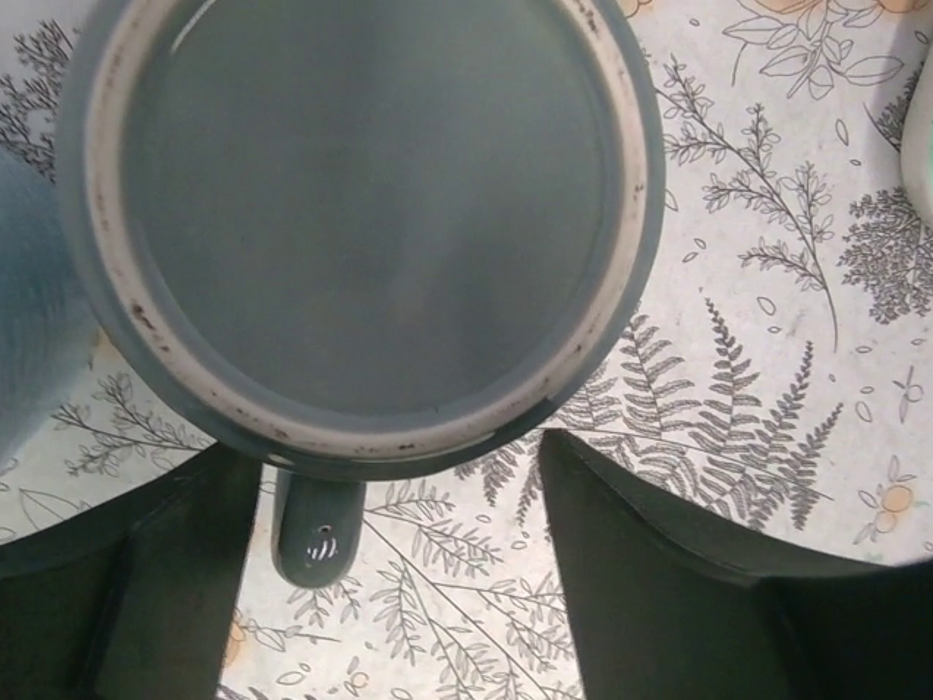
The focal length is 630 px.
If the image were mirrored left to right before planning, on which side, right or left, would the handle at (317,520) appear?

right

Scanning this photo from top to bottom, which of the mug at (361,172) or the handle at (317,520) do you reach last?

the handle

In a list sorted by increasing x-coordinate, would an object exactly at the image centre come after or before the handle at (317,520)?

after

